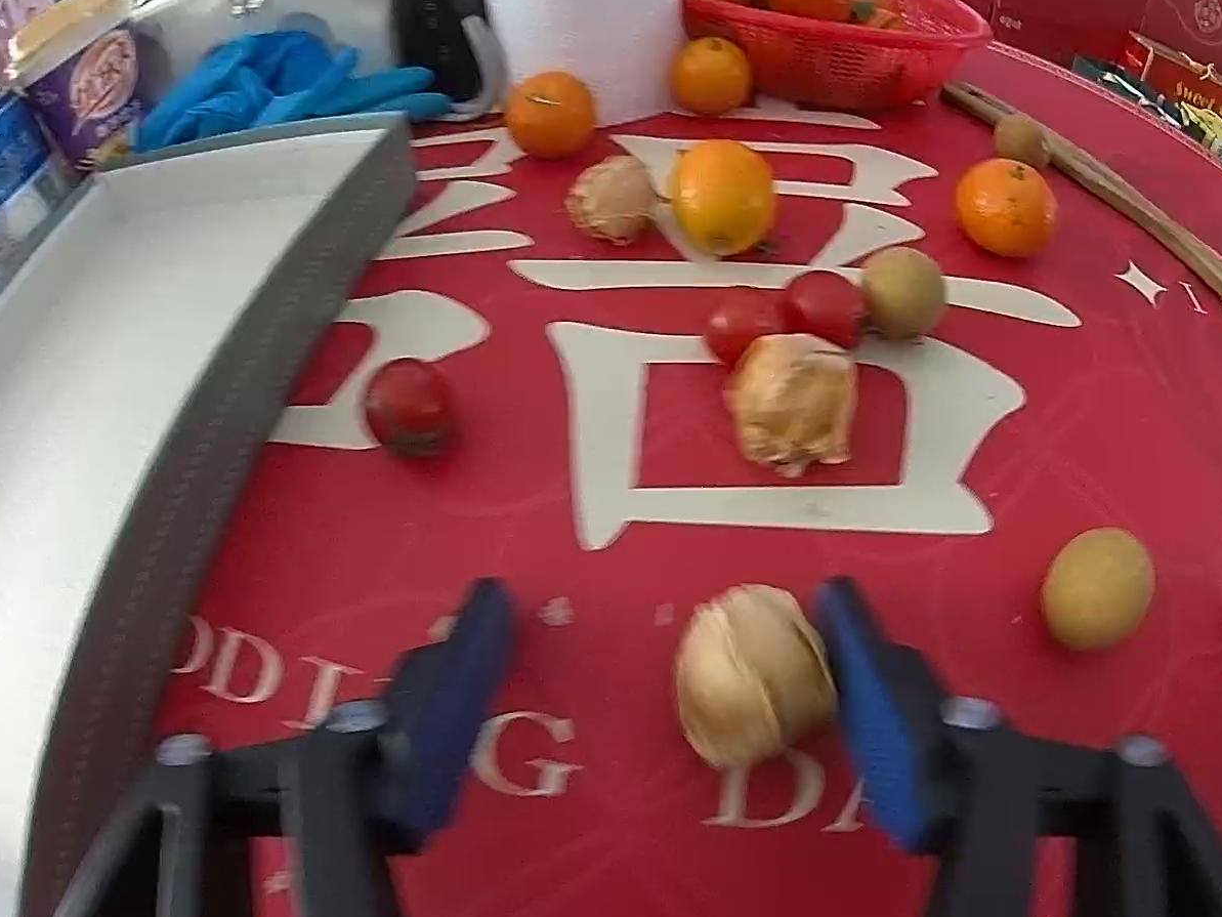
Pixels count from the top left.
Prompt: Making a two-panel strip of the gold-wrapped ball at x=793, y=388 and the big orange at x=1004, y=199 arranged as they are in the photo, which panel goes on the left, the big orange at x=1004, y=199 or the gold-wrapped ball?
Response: the gold-wrapped ball

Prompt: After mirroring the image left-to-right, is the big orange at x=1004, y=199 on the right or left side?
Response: left

